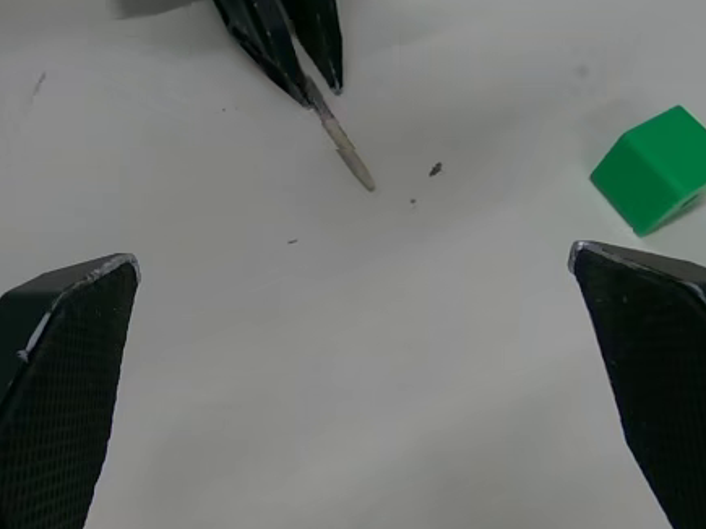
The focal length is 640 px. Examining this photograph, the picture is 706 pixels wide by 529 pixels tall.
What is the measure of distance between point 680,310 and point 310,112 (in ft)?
0.607

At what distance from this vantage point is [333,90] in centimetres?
24.8

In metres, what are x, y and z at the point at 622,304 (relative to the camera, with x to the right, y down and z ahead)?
(0.038, 0.005, 0.093)

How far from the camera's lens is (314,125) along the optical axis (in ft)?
0.789

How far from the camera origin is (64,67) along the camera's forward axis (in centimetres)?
24.2

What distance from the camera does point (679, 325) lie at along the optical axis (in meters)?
0.079

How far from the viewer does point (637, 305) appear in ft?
0.292

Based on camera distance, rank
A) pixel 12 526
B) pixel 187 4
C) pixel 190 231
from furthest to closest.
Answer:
pixel 187 4 → pixel 190 231 → pixel 12 526

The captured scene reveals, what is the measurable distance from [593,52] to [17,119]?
0.240 metres

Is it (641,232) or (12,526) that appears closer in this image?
(12,526)

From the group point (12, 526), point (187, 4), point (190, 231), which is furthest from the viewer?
point (187, 4)

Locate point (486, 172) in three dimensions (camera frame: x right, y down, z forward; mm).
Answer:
(49, -34, 241)

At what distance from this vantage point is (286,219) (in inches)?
8.72

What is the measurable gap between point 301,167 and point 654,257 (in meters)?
0.154

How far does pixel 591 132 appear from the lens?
10.12 inches

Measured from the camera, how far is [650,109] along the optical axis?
266 millimetres

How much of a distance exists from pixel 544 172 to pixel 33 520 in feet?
0.717

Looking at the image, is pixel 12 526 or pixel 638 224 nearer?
pixel 12 526

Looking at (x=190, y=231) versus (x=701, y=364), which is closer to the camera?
(x=701, y=364)

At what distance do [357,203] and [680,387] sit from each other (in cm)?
15.8

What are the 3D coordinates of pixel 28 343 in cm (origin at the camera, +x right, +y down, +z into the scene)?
(-3.4, 0.8, 6.4)

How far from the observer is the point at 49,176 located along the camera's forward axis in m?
0.220
